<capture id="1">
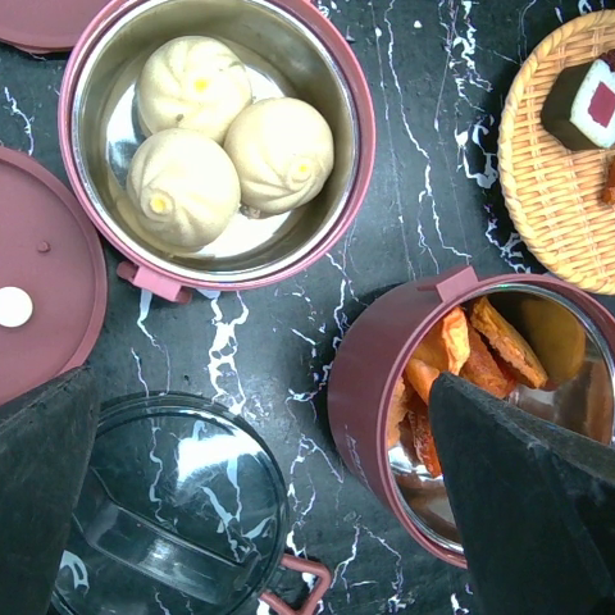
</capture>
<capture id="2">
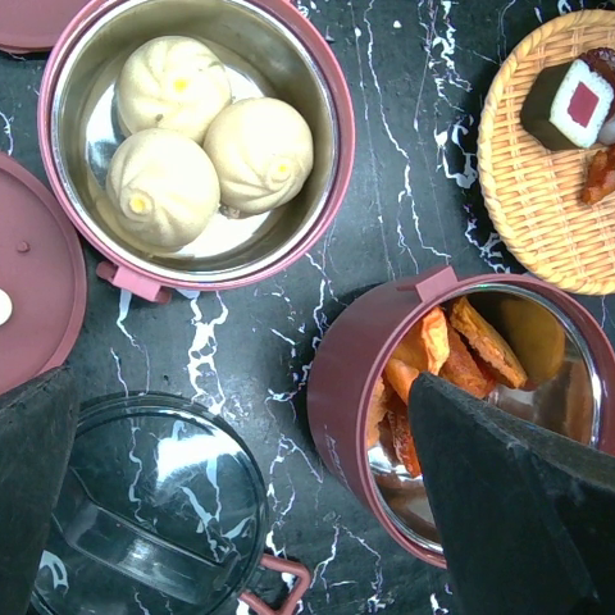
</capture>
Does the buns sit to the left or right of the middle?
Left
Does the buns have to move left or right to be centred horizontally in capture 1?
Right
